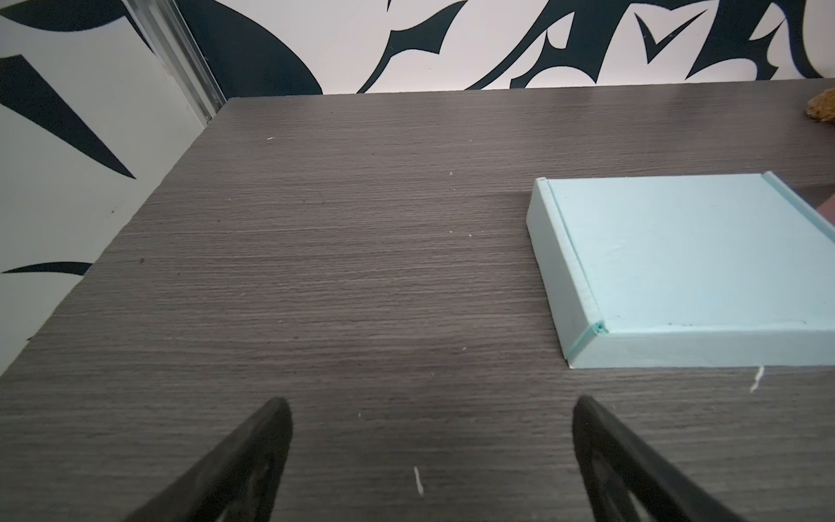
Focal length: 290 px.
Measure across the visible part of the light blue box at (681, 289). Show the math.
Real size: about 11.3 cm
Edges: (680, 176), (682, 366)
Apparent size = sqrt((682 - 680)^2 + (366 - 176)^2) = 190 px
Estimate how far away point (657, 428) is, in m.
0.144
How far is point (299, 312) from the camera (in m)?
0.190
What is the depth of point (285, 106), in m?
0.368
